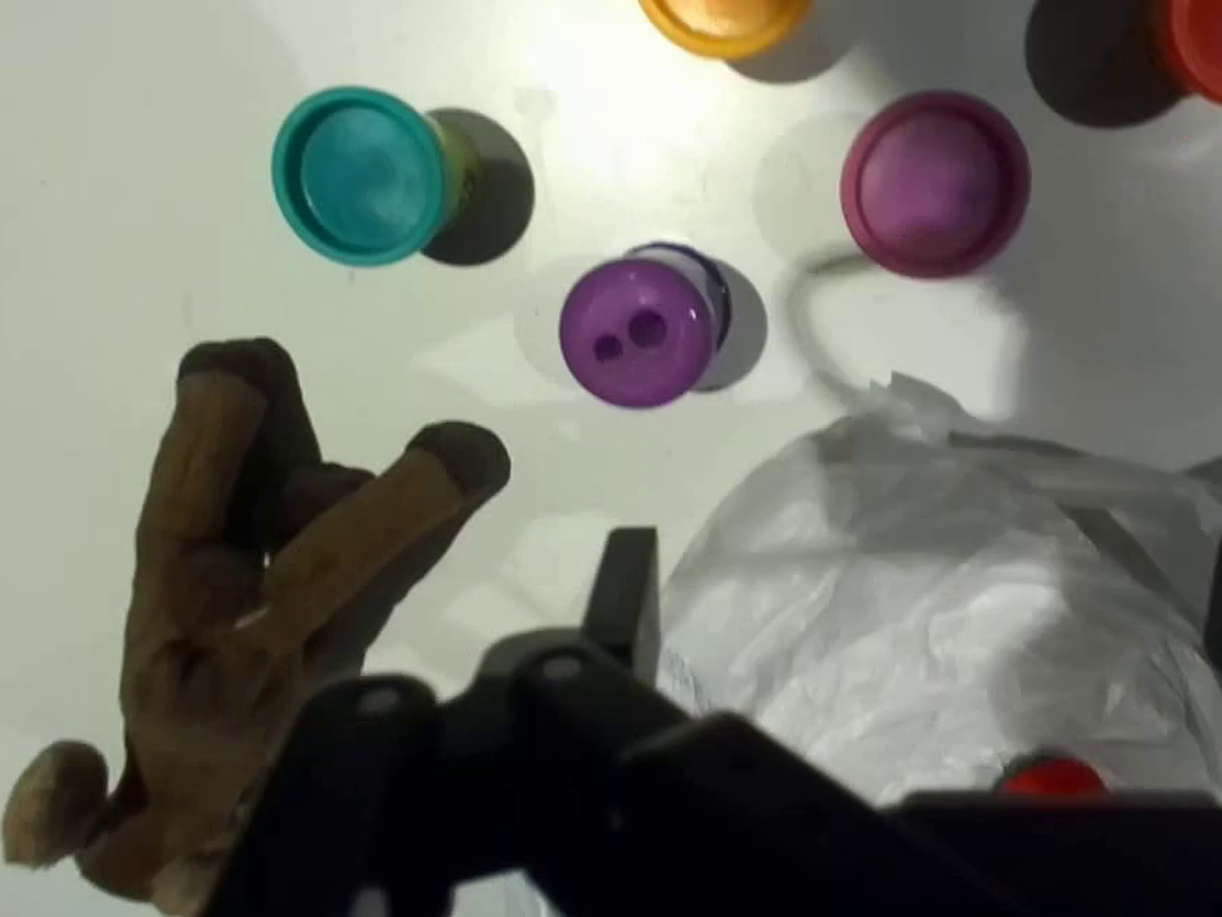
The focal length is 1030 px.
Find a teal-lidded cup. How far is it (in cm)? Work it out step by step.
Location: (373, 168)
Endpoints: (325, 256), (406, 104)
Size in the image = √((406 − 325)² + (256 − 104)²) = 172 px
Actual size ≈ 4.9 cm
Distance = focal length × actual size ÷ size in the image = 1030 × 4.9 ÷ 172 = 29.3 cm
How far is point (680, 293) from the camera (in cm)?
28.7
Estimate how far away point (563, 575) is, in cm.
38.0
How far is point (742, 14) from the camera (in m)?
0.270
